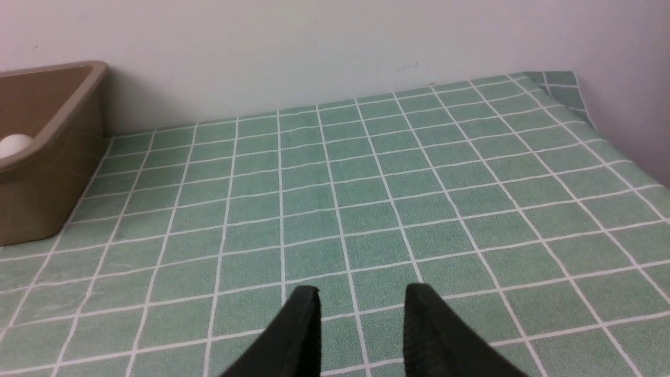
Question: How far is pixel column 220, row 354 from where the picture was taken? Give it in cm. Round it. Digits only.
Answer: 29

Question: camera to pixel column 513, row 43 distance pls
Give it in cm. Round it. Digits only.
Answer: 58

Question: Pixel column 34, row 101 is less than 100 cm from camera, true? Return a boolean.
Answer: True

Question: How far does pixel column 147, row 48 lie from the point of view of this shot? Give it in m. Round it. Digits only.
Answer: 0.52

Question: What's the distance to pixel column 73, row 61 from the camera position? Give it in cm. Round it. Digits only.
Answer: 52

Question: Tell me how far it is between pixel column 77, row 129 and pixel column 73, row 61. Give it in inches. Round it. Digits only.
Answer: 5

